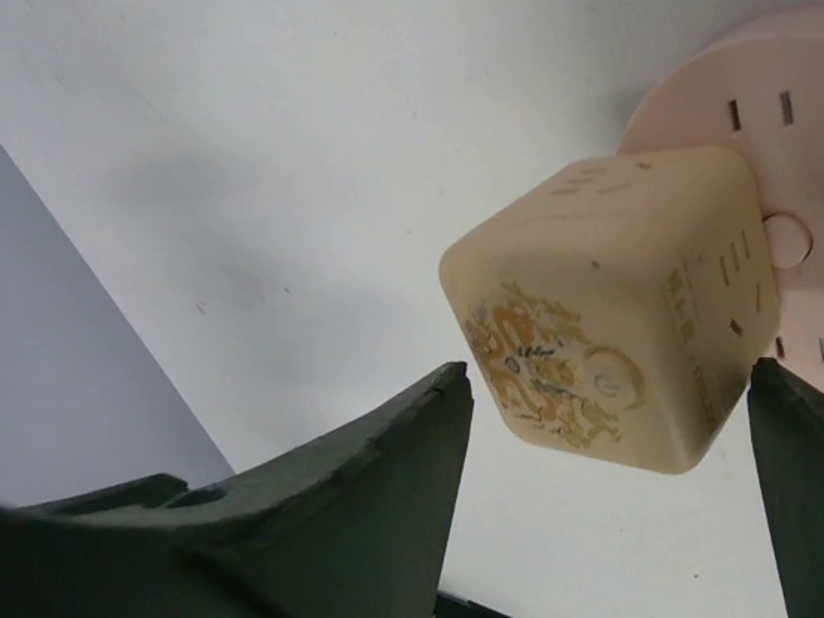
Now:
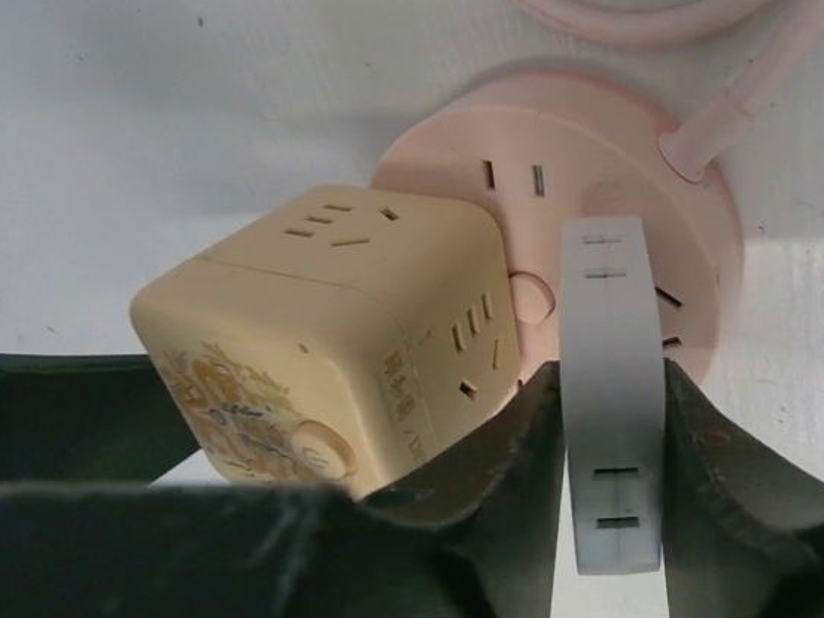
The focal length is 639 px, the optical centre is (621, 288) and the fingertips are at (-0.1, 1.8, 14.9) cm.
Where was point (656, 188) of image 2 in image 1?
out of view
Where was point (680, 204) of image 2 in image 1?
out of view
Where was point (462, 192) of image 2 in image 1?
[708, 139]
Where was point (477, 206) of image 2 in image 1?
[726, 147]
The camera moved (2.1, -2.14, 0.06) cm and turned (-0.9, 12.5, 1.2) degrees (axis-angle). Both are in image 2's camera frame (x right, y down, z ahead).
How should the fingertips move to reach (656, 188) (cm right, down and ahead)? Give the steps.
In image 1: out of view, so can't triangulate
Depth ≈ 13.4 cm
Right of the camera = (x − centre x) × depth ÷ focal length = (656 − 621) × 13.4 ÷ 639 = 0.7 cm
Down from the camera = (y − centre y) × depth ÷ focal length = (188 − 288) × 13.4 ÷ 639 = -2.1 cm
From the fingertips = (right, down, depth) − fingertips = (0.7, -2.1, 13.4) − (-0.1, 1.8, 14.9) = (0.8, -3.9, -1.5) cm
Would closing now pinch that exact spot? no
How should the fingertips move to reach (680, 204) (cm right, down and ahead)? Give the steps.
In image 1: out of view, so can't triangulate
Depth ≈ 13.7 cm
Right of the camera = (x − centre x) × depth ÷ focal length = (680 − 621) × 13.7 ÷ 639 = 1.3 cm
Down from the camera = (y − centre y) × depth ÷ focal length = (204 − 288) × 13.7 ÷ 639 = -1.8 cm
From the fingertips = (right, down, depth) − fingertips = (1.3, -1.8, 13.7) − (-0.1, 1.8, 14.9) = (1.4, -3.6, -1.2) cm
Would closing now pinch that exact spot? no
